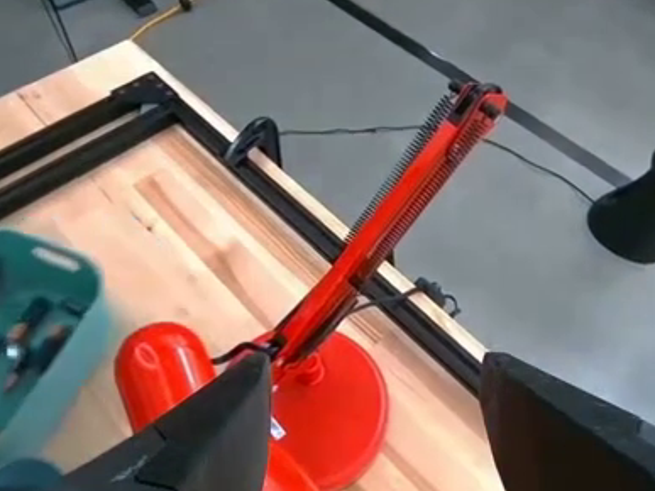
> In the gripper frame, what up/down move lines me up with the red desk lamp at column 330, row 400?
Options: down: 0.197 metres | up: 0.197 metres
down: 0.197 metres
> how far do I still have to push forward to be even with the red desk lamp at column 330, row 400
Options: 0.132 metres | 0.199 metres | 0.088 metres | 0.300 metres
0.300 metres
